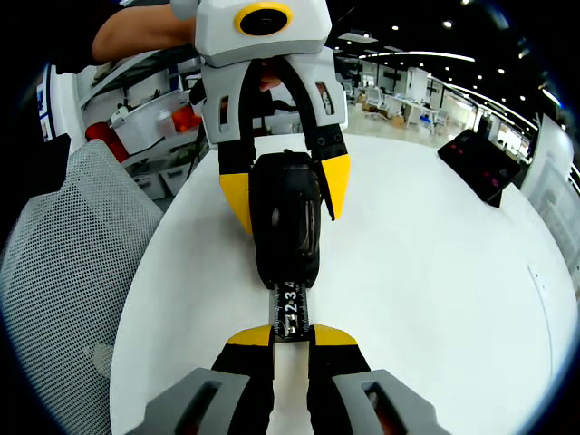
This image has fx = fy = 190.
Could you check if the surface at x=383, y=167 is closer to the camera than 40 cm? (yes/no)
yes
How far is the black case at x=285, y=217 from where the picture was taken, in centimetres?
Its depth is about 11.2 cm.
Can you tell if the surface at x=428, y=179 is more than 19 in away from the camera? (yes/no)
no
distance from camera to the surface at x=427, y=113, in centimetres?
Roughly 297.8 cm from the viewpoint.
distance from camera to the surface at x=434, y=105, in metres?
Maybe 3.081 m.
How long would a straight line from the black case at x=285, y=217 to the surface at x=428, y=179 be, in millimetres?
Around 315 mm, point to point.
